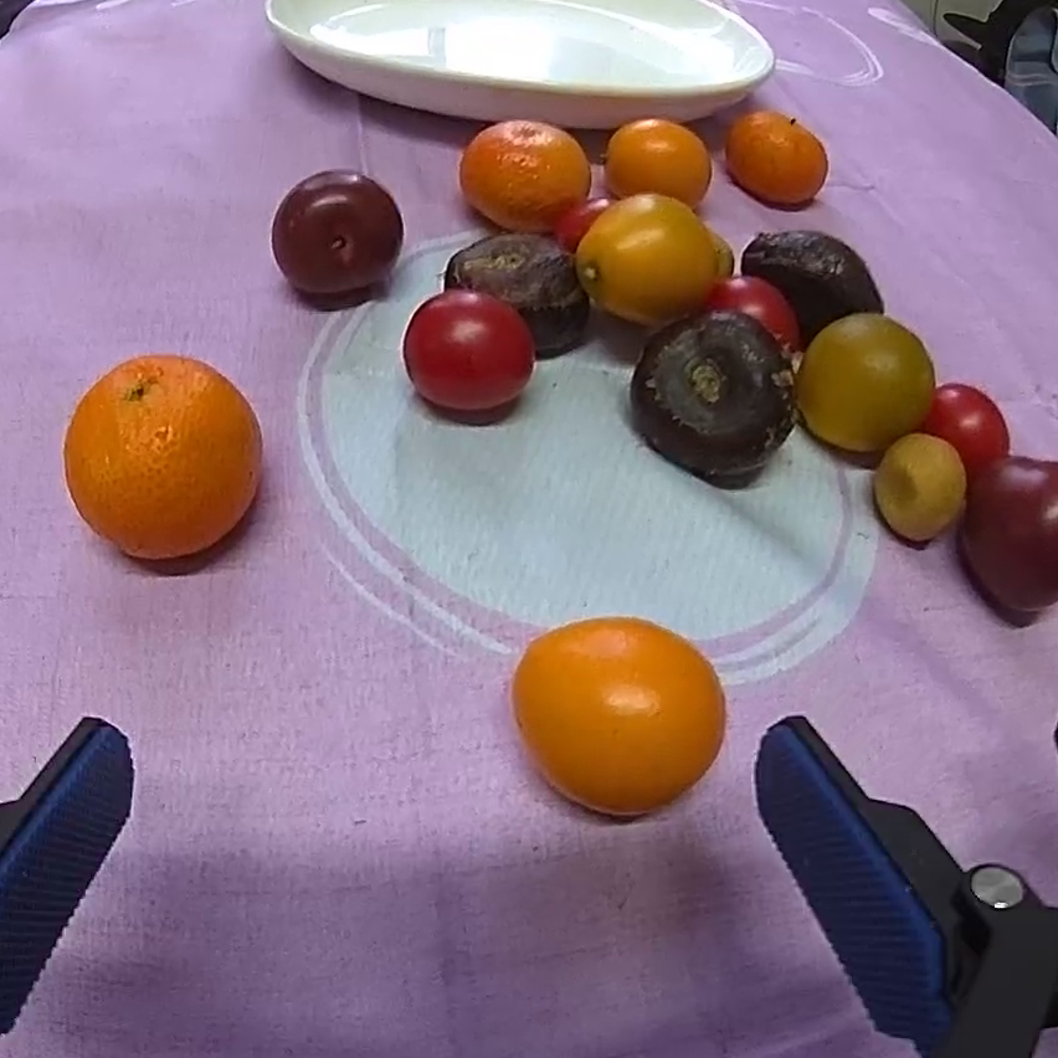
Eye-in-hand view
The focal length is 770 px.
compared to the empty white oval plate at pixel [517, 31], the larger orange at pixel [160, 455] is more to the left in this shot.
With respect to the small orange fruit at pixel [617, 714], the larger orange at pixel [160, 455] is positioned to the left in the frame.
toward the larger orange at pixel [160, 455], the camera-relative depth direction for the empty white oval plate at pixel [517, 31]: closer
Pushing the small orange fruit at pixel [617, 714] to the empty white oval plate at pixel [517, 31] moves it, in depth from the camera, farther
Vertical direction of the larger orange at pixel [160, 455] from the small orange fruit at pixel [617, 714] in the frame: up
the on-screen vertical direction for getting the small orange fruit at pixel [617, 714] to the empty white oval plate at pixel [517, 31] is up
